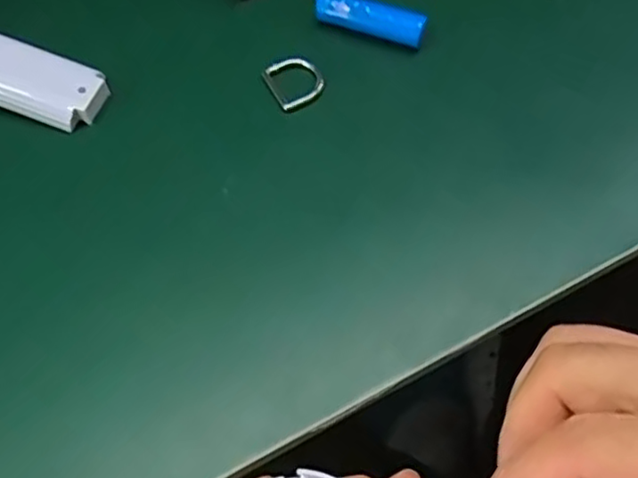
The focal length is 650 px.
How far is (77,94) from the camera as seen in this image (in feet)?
1.191

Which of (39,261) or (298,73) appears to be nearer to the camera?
(298,73)

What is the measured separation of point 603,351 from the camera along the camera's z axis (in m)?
0.223

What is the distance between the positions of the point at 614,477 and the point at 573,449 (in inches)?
0.54

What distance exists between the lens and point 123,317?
61.7 centimetres

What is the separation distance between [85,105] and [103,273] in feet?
0.868

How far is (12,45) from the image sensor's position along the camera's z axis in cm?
37.2

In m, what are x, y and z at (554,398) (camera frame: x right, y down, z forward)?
(0.081, 0.055, 0.225)

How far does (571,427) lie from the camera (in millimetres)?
213

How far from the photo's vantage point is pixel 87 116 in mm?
365

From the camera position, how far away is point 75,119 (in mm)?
363

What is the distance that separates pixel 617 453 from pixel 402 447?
2.085 ft

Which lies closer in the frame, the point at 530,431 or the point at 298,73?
the point at 530,431

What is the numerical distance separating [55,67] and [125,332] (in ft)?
1.030

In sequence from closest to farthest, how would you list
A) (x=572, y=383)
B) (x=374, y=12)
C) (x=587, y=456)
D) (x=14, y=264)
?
(x=587, y=456), (x=572, y=383), (x=374, y=12), (x=14, y=264)

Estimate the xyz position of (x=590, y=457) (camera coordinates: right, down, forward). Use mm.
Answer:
(84, 67, 201)

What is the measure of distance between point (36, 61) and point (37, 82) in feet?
0.054

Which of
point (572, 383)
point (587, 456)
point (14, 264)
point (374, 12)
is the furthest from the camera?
point (14, 264)

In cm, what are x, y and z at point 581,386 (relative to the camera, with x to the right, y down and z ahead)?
(8.9, 5.0, 22.2)

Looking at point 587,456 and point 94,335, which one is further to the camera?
point 94,335

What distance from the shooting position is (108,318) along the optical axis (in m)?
0.613

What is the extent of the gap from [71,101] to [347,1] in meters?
0.169

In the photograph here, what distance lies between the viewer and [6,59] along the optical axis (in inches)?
14.36
